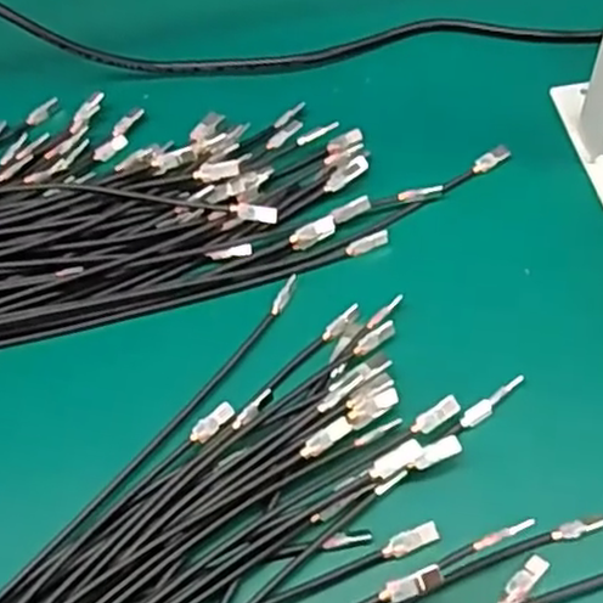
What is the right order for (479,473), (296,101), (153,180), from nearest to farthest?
(479,473) → (153,180) → (296,101)

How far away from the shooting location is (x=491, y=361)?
1.284 ft

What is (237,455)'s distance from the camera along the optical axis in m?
0.365

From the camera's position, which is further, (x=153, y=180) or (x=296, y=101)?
(x=296, y=101)

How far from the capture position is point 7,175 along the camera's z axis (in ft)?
1.578

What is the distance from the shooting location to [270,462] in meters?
0.362

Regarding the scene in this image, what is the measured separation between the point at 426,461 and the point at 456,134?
0.699 ft

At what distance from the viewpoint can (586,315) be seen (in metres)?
0.405

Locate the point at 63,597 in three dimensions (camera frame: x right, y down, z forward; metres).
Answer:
(-0.097, 0.121, 0.334)

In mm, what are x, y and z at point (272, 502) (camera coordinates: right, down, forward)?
(-12, 88, 356)

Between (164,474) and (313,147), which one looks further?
(313,147)

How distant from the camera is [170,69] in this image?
52.6 centimetres

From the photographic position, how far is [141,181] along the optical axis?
44.0 centimetres

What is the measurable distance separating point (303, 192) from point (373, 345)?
106 millimetres

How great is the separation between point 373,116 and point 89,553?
29.1 centimetres

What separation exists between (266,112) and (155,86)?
0.264ft

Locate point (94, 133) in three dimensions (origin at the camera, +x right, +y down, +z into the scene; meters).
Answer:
(-0.127, -0.103, 0.500)

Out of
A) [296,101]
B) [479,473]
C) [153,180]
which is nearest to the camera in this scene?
[479,473]

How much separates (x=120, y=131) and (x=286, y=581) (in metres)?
0.291

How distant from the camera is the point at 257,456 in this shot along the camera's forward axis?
36.4 cm

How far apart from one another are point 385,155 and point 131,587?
0.267 m

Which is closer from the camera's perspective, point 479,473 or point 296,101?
point 479,473

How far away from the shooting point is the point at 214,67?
52.4 centimetres
